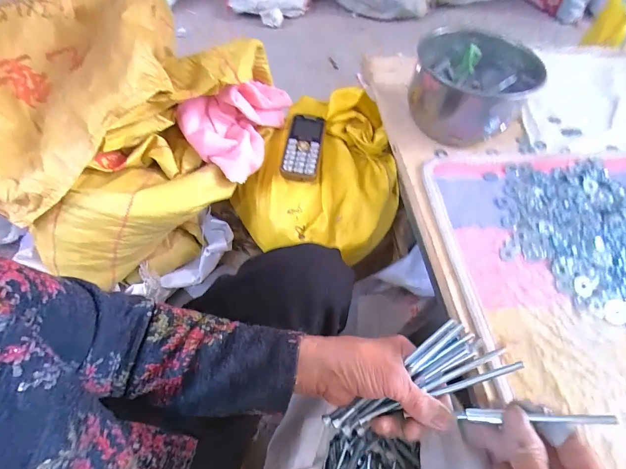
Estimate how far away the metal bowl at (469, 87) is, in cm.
46.7
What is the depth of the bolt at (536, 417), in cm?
24.4
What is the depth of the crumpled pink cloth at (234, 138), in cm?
48.9
